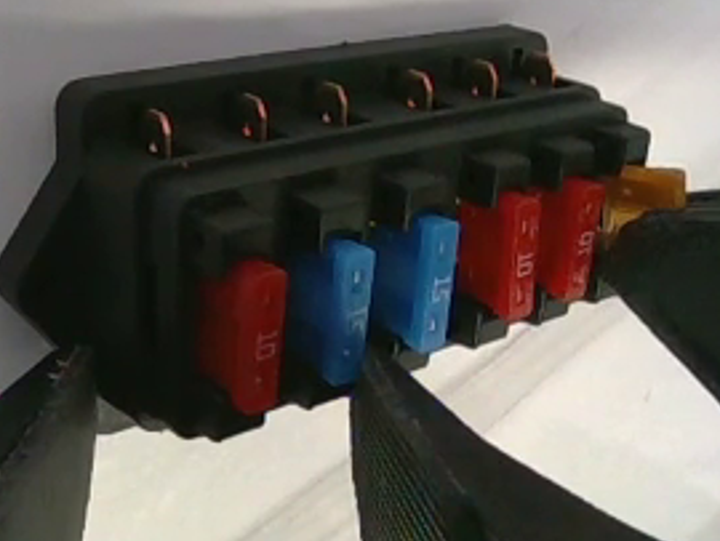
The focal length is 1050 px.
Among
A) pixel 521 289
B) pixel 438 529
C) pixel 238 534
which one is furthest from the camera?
pixel 238 534

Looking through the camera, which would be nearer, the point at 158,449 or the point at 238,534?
the point at 158,449

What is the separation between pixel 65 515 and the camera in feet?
0.41

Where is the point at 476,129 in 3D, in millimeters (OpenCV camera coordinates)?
(17, -21, 161)

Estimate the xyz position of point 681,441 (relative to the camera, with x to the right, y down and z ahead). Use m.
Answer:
(0.089, 0.048, 0.308)

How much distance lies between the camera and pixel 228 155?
0.14 metres

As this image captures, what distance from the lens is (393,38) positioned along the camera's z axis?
0.17m

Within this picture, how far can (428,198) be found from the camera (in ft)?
0.48

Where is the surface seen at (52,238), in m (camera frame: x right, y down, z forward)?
(-0.042, -0.004, 0.138)

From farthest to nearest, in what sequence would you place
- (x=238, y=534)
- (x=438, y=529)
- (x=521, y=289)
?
(x=238, y=534), (x=521, y=289), (x=438, y=529)

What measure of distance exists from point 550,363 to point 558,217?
87mm

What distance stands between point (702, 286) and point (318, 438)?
7.7 cm

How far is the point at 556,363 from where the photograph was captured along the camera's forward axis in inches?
9.82

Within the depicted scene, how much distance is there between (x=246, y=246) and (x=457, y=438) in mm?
36

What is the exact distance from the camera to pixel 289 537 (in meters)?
0.21

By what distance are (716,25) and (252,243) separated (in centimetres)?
15.7

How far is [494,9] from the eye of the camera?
7.59 inches

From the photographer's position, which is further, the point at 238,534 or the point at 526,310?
the point at 238,534

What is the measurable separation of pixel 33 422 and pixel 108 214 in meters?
0.03

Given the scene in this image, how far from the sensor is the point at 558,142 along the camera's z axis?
0.17 metres

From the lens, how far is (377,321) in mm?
153

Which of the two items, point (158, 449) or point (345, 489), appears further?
point (345, 489)
